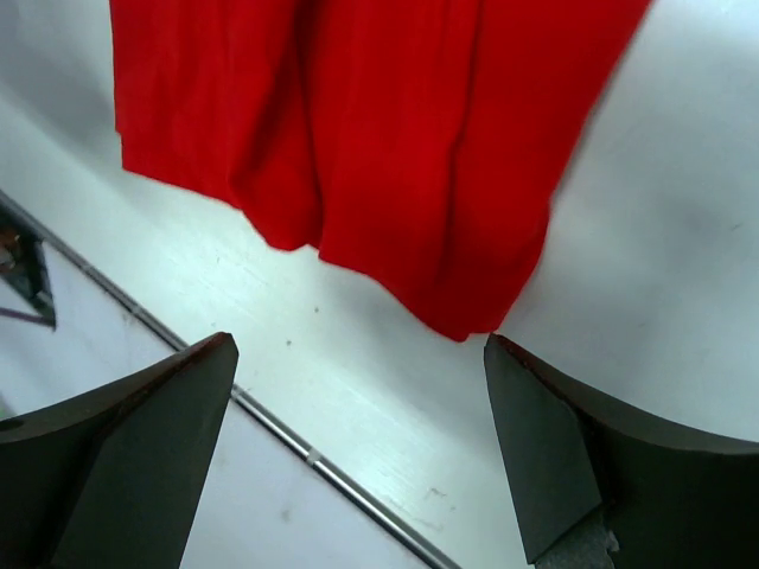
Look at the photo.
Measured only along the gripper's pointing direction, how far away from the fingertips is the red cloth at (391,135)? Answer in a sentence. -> The remaining forward travel before the fingers are even with the red cloth at (391,135) is 5.9 cm.
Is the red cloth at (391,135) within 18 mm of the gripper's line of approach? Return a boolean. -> False
